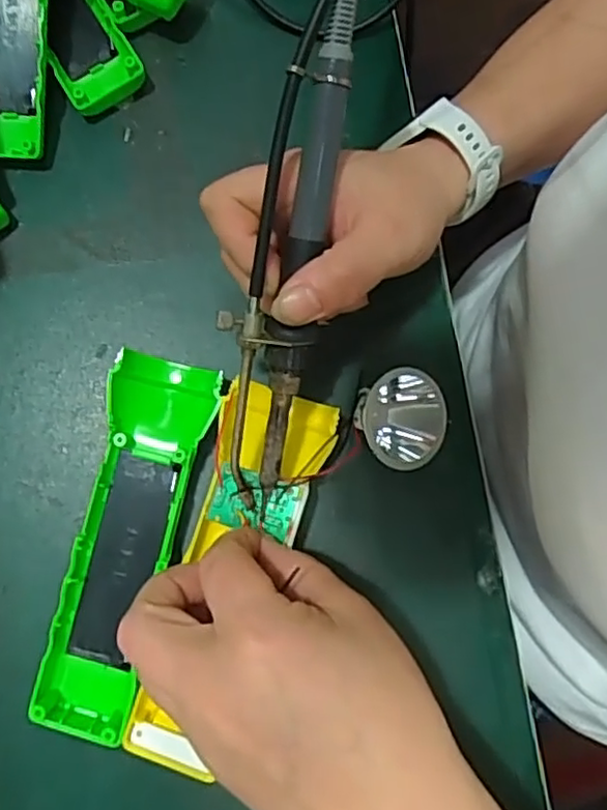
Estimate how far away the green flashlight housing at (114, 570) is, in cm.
30.1
